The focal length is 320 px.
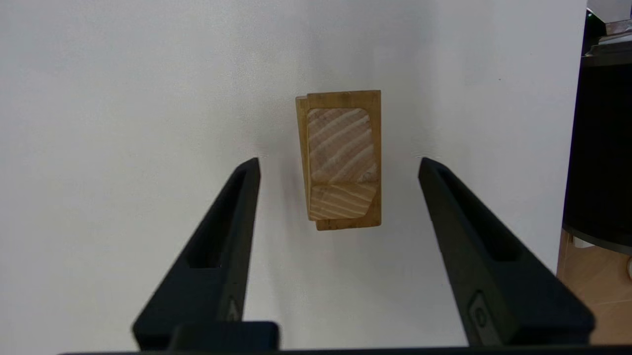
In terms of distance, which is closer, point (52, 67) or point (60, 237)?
point (52, 67)

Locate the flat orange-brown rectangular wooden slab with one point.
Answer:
(348, 225)

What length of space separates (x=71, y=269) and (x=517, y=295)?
22.5 centimetres

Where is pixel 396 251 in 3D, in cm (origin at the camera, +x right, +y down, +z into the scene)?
(4.6, 4.2, 19.5)

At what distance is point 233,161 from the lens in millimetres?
172

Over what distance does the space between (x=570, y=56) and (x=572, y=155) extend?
0.150m

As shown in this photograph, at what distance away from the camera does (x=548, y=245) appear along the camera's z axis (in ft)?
0.660

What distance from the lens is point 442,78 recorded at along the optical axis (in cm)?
16.6

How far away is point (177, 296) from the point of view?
7.2 cm

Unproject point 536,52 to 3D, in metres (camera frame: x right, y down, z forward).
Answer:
(0.113, -0.068, 0.165)

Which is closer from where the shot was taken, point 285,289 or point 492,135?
point 492,135

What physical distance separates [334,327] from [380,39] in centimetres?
17.6

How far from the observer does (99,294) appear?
0.192 metres

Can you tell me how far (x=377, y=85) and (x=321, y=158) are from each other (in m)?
0.066

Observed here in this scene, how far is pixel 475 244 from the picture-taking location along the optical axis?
87 mm

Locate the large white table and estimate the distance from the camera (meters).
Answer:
[123,124], 0.163 meters

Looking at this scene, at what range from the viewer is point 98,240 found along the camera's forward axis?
7.13 inches

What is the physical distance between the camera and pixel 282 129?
0.553ft
